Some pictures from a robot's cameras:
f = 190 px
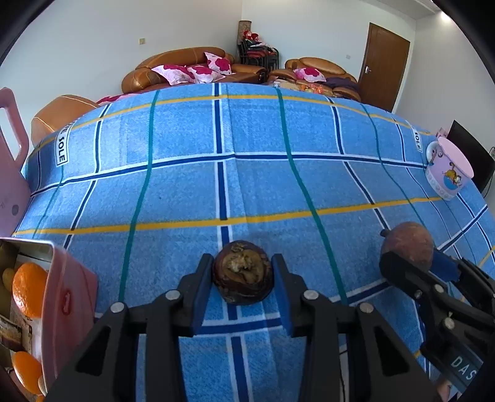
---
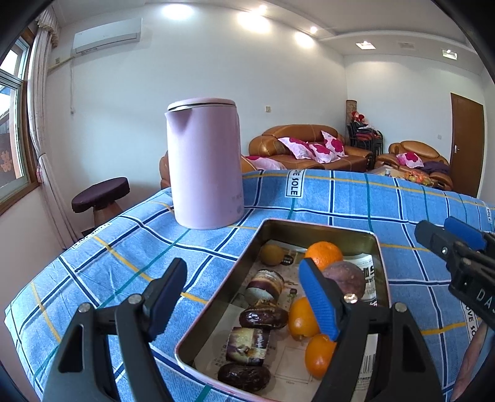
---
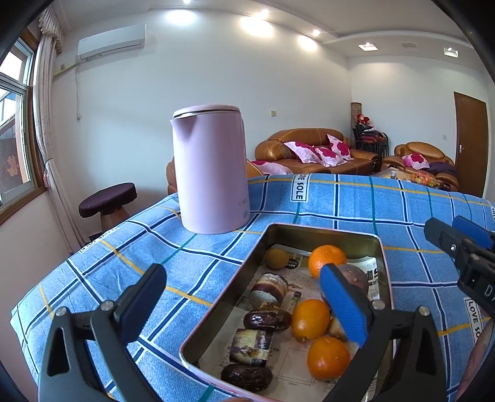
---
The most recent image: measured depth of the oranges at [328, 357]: 9 centimeters
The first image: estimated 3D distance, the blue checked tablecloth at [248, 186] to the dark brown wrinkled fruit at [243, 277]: 9 centimeters
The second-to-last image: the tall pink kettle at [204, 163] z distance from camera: 28 centimeters
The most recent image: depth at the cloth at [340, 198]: 33 centimeters
